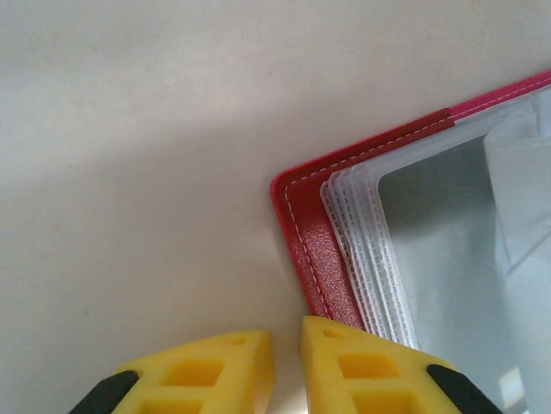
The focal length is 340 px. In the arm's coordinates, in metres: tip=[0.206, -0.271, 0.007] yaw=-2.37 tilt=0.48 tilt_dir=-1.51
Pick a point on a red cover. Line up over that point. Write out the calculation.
Red cover: at (318, 260)
Going straight down, the gripper lands at: (281, 332)
Error right in the image ≈ 0.007 m
Error up in the image ≈ 0.023 m
Image right, in the arm's axes = (cos(yaw), sin(yaw)) = (cos(-2.37), sin(-2.37)) = (-0.717, -0.697)
Image up, in the arm's axes = (-sin(yaw), cos(yaw)) = (0.697, -0.717)
Move = error right · image right + error up · image up = 0.007 · (-0.717, -0.697) + 0.023 · (0.697, -0.717) = (0.011, -0.021) m
Target = tip + move = (0.206, -0.271) + (0.011, -0.021) = (0.217, -0.292) m
Distance to move = √(0.011² + (-0.021)²) = 0.024 m
Lined up already (within 0.02 m)? 0.024 ≥ 0.02, so no
